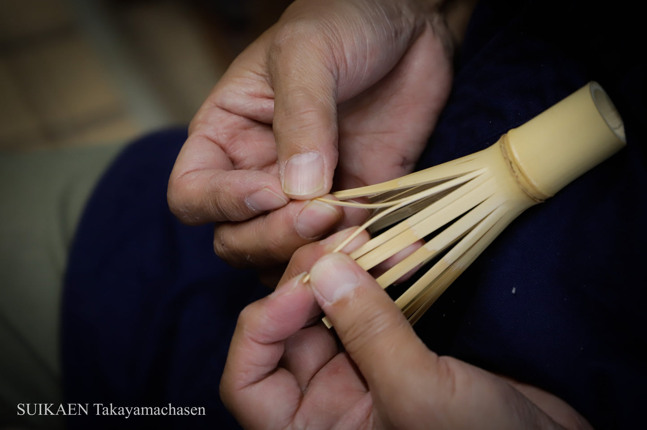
<question>Please estimate the real-world length of the bamboo whisk at x=480, y=193, taking its longest visible dimension.</question>
<answer>4.5 inches</answer>
<question>How wide must the gripper open to fit around the bamboo whisk handle at x=565, y=140?</question>
<answer>0.8 inches</answer>
<question>Whats the length of the bamboo whisk handle at x=565, y=140</question>
<answer>1.4 inches</answer>
